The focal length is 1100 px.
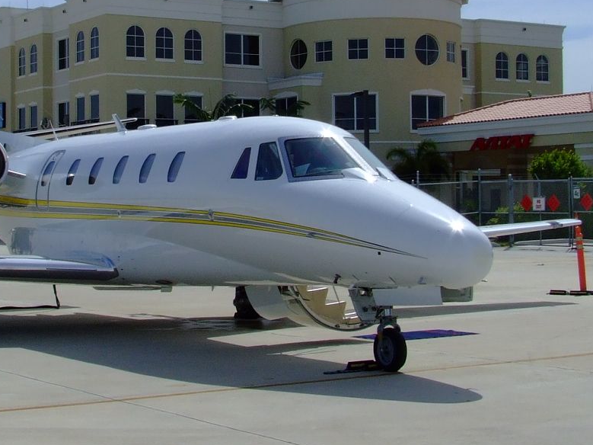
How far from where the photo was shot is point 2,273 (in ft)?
44.9

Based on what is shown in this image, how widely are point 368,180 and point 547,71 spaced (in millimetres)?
56717

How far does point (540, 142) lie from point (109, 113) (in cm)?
1935

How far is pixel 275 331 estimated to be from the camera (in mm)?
15008

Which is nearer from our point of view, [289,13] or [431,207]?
[431,207]

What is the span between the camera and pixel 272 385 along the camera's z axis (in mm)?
10408

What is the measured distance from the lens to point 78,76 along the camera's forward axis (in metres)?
53.2

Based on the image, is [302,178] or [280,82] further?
[280,82]

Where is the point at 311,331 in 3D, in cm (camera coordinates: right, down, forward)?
(20, 147, 1507)

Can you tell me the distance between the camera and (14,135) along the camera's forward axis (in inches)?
771

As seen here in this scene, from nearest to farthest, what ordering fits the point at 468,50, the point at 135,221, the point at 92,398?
the point at 92,398 < the point at 135,221 < the point at 468,50

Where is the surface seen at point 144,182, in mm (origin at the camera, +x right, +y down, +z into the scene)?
(-1959, -514, 14085)

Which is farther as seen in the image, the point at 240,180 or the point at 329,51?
the point at 329,51

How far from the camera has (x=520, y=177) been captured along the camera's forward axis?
52.3 m

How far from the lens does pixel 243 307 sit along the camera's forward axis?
15870mm

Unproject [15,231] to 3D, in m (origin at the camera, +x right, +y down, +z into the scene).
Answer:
(-4.50, 0.14, 17.37)

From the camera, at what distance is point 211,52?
53.7m

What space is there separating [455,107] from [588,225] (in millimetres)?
18057

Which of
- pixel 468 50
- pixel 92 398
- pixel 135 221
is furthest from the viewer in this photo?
pixel 468 50

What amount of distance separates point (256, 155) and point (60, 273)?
10.9 ft

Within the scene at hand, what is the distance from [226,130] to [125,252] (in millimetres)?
2276

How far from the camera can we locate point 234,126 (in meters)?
13.2

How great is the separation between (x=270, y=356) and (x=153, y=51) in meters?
41.6
